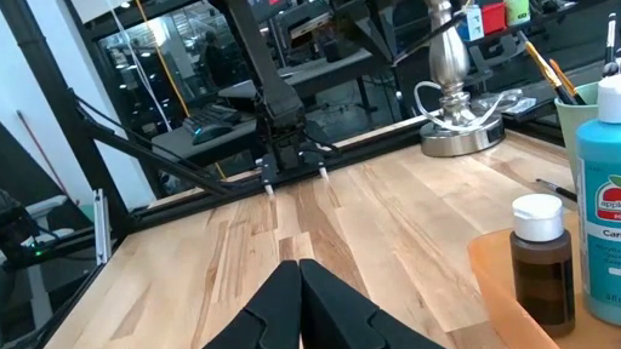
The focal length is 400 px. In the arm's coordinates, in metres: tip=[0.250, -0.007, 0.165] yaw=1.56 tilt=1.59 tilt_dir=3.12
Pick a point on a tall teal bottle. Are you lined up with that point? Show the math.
Tall teal bottle: at (613, 212)
Where the gripper would land, going straight down: below the picture
Error right in the picture ≈ 0.176 m
Error up in the picture ≈ 0.121 m
Picture right, in the arm's axes = (cos(yaw), sin(yaw)) = (cos(1.56), sin(1.56)) = (0.011, 1.000)
Picture up, in the arm's axes = (-sin(yaw), cos(yaw)) = (-1.000, 0.011)
Move = error right * picture right + error up * picture up = 0.176 * (0.011, 1.000) + 0.121 * (-1.000, 0.011) = (-0.119, 0.177) m
Target = tip + move = (0.250, -0.007) + (-0.119, 0.177) = (0.131, 0.170) m
Length of the move = sqrt((-0.119)^2 + 0.177^2) = 0.213 m
Lined up (within 0.02 m)? 0.213 >= 0.02, so no
